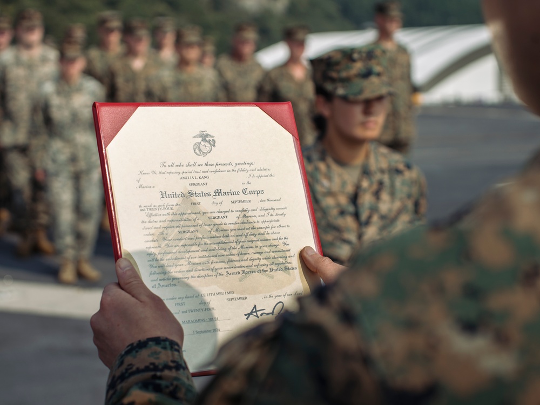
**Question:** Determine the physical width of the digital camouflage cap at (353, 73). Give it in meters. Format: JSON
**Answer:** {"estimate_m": 0.16}

